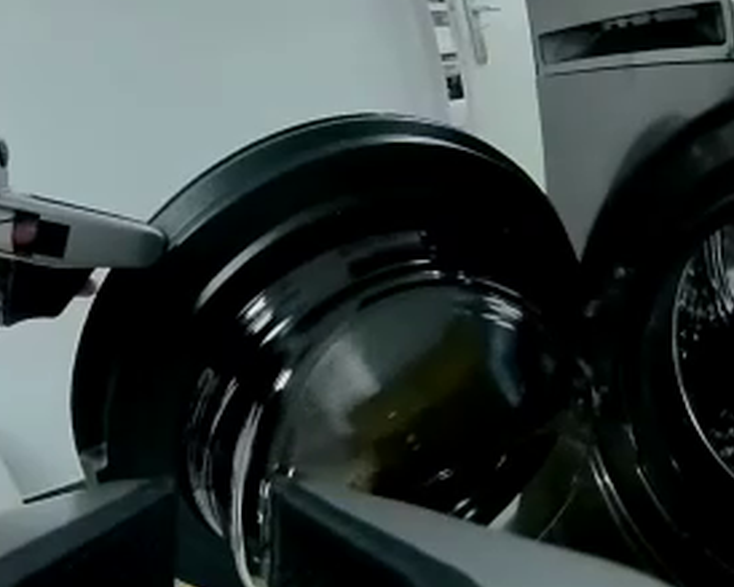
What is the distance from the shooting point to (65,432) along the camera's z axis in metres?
1.02

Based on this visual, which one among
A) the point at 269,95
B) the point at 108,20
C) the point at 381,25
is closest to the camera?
the point at 108,20

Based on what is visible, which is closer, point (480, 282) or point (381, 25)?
point (480, 282)

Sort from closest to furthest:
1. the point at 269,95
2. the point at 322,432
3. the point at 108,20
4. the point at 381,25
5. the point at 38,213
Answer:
the point at 38,213 → the point at 322,432 → the point at 108,20 → the point at 269,95 → the point at 381,25

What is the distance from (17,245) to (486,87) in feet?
5.80

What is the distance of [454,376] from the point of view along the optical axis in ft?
0.88

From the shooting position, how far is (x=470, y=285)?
0.890ft

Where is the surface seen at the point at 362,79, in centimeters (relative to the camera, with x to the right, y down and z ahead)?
(2.0, -76.0, 137.8)

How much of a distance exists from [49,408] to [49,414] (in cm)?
2.0

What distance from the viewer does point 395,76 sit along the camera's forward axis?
1453mm

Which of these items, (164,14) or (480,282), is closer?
(480,282)

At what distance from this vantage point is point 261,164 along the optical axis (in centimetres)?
23.8

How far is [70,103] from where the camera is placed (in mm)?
847

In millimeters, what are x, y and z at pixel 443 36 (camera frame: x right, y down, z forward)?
(357, -1001, 1511)

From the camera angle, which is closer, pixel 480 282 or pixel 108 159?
pixel 480 282

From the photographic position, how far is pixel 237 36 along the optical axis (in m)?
1.08

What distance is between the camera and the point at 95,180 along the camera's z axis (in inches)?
37.19

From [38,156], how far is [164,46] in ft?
1.64

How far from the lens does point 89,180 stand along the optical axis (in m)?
0.94

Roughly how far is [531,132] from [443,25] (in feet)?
2.12

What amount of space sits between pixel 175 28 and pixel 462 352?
4.041ft

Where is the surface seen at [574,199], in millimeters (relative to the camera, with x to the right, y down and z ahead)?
(214, -91, 415)

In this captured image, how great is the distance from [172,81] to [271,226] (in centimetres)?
107.8
